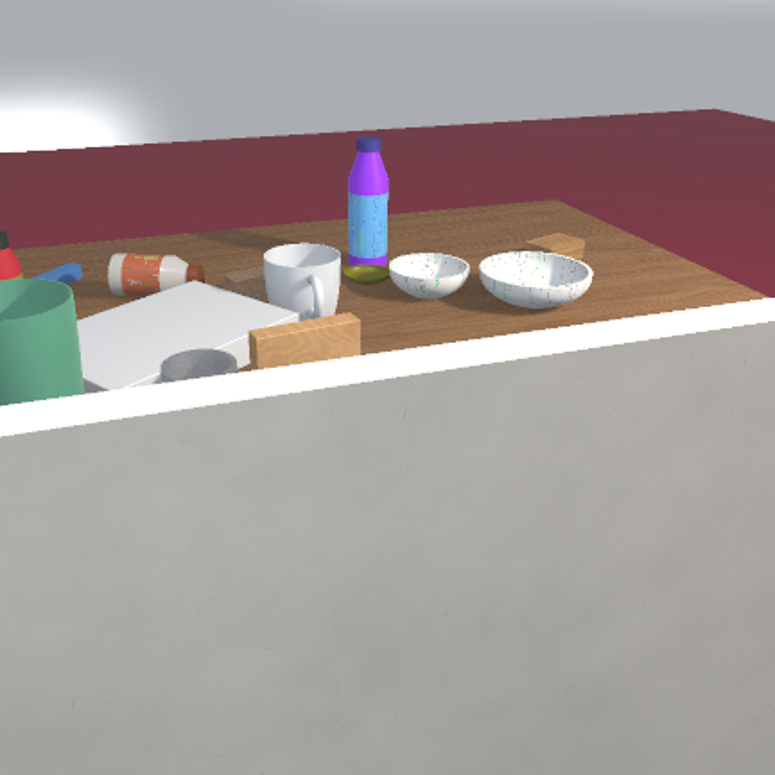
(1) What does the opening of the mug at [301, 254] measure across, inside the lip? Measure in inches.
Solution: 3 in
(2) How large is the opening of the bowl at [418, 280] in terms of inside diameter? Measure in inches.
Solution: 3 in
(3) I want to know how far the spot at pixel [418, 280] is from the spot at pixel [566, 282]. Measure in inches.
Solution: 7 in
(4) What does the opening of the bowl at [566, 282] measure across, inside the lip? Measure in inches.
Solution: 5 in
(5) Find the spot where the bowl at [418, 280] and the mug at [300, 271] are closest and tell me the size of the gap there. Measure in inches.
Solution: 3 in
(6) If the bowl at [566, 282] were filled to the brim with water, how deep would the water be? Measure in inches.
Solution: 1 in
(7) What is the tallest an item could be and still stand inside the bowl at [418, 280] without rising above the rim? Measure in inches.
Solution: 1 in
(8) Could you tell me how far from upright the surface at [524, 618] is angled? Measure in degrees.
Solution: 0°
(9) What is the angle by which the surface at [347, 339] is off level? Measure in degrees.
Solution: 90°
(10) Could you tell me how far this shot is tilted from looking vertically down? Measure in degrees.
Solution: 63°
